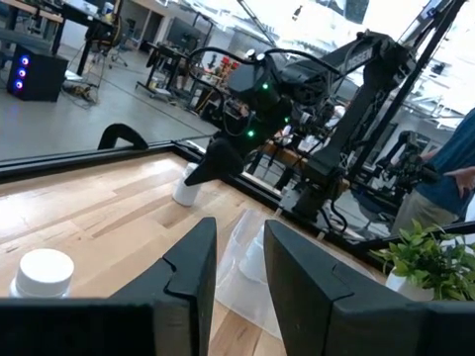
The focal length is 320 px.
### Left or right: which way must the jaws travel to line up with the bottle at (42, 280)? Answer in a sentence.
With the gripper as reference, the bottle at (42, 280) sits to the left.

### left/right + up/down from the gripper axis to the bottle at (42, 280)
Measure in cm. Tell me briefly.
Shift 13.1 centimetres to the left and 8.6 centimetres down.

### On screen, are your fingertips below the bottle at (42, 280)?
No.

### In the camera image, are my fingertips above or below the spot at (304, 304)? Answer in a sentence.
In the camera image, the fingertips are above the spot at (304, 304).

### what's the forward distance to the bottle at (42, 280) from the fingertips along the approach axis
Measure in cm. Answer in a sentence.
Along the tool axis, the bottle at (42, 280) sits beyond the tool tip by 8.8 centimetres.

